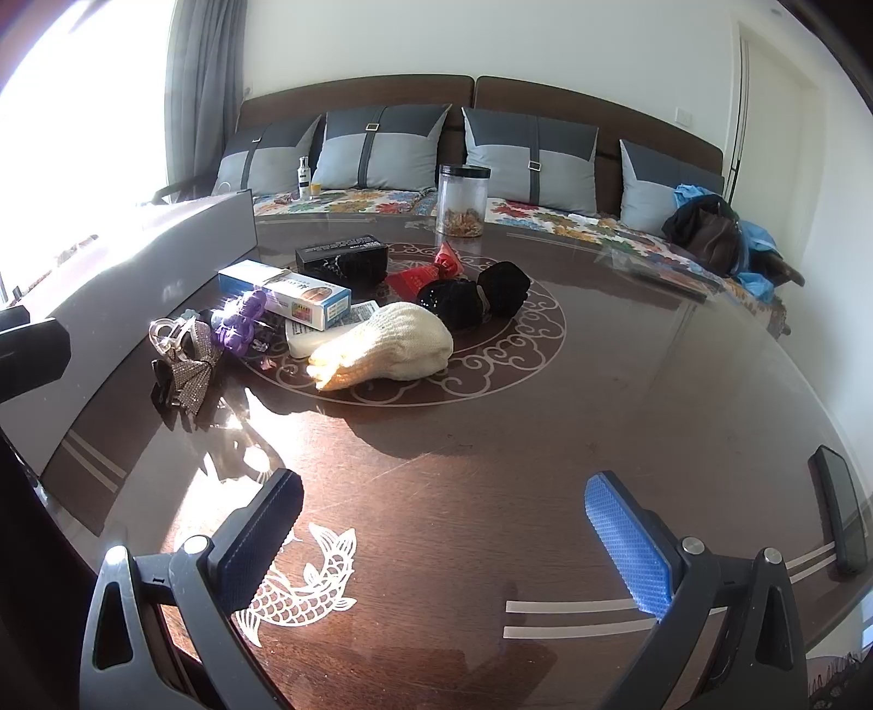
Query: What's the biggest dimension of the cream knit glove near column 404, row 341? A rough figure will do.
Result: Best guess, 0.10 m.
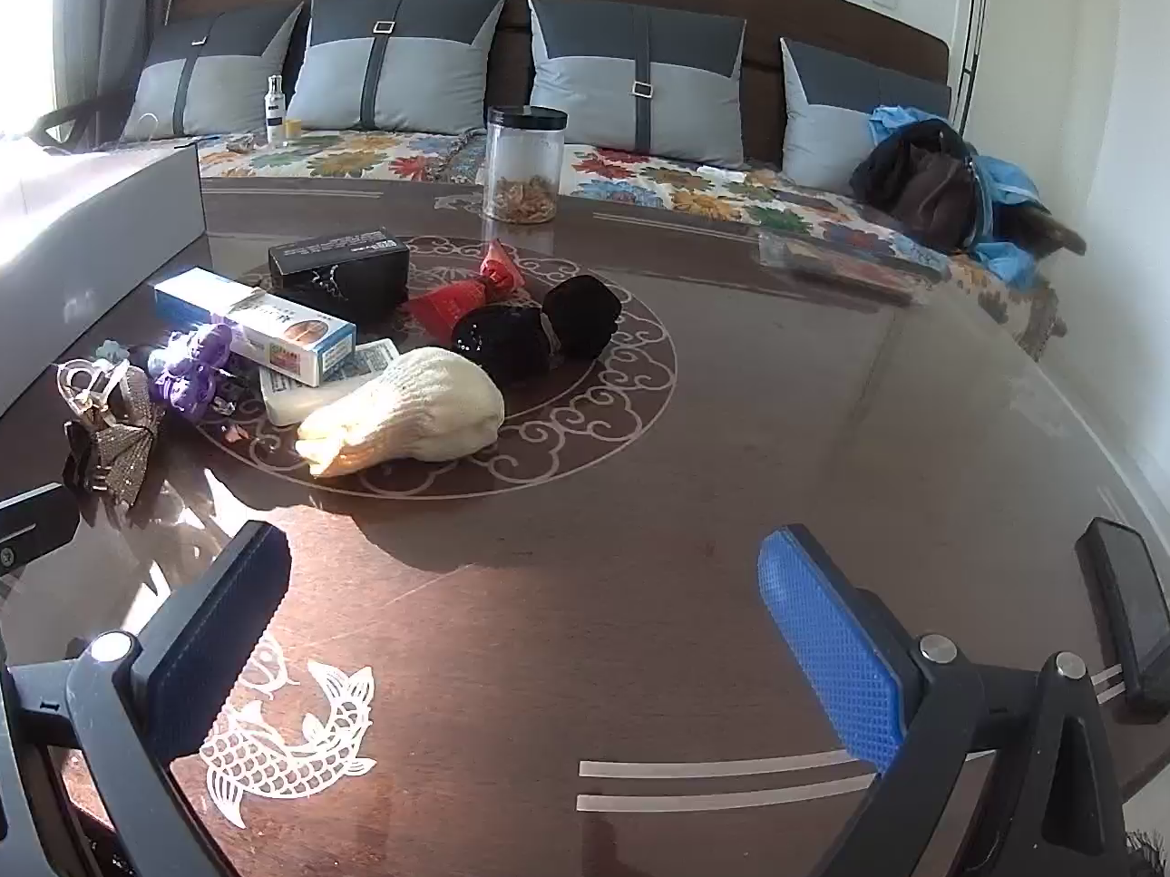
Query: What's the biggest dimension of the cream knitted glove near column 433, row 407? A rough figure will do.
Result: Best guess, 0.10 m.
